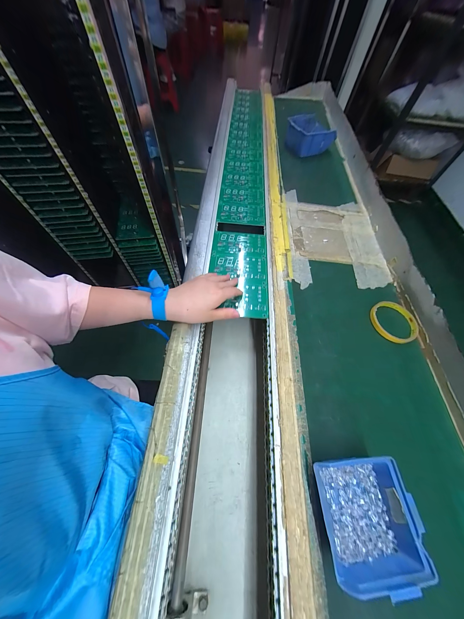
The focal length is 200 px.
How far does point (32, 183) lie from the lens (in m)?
0.514

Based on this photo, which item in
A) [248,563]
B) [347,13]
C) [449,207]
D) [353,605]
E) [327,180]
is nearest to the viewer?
[353,605]

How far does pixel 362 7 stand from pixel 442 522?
7.091ft

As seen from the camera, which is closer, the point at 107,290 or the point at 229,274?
the point at 107,290

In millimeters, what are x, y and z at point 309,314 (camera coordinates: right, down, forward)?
(146, 10, 386)

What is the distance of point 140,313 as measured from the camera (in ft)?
1.065

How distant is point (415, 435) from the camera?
29.9 cm

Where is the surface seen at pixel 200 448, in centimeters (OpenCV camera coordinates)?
(-5.7, 25.4, 37.5)

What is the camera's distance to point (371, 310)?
1.314 feet

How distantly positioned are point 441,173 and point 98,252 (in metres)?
2.390

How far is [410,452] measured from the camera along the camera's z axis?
29.0 cm

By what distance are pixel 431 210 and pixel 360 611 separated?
8.056 feet

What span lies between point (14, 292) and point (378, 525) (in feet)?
1.662

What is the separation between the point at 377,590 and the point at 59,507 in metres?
0.326

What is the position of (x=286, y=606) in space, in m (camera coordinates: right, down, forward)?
(0.057, 0.311, 0.215)

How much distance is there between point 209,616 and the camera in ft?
0.909

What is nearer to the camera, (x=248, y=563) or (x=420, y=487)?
(x=420, y=487)

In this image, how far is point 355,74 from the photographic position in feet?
2.656

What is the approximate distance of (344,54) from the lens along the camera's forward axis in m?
1.341

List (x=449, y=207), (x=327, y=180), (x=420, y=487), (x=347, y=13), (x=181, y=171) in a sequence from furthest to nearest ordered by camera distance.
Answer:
(x=181, y=171) → (x=449, y=207) → (x=347, y=13) → (x=327, y=180) → (x=420, y=487)

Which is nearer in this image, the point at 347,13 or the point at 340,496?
the point at 340,496

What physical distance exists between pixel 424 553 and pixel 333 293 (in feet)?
1.160

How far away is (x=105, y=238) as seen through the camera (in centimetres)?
68.3
